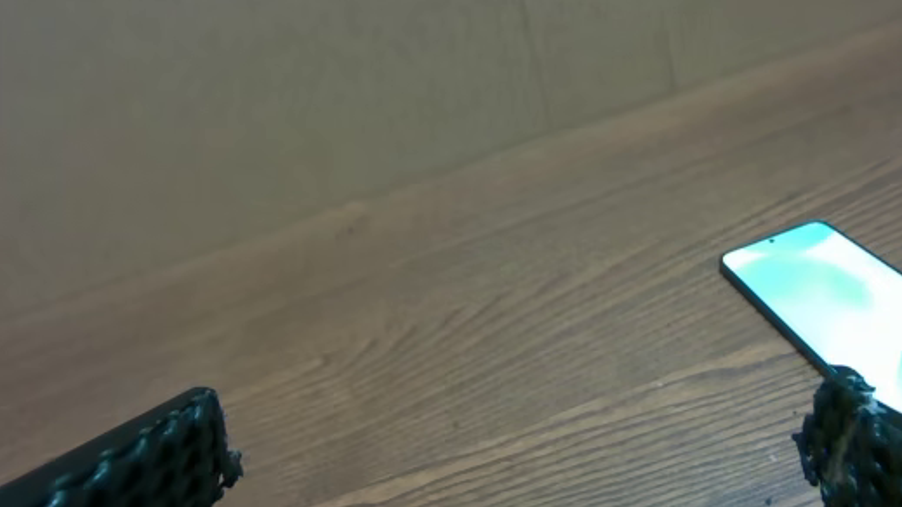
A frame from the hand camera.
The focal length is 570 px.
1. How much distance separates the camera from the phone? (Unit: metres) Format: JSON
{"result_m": 0.288}
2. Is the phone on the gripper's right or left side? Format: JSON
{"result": "right"}
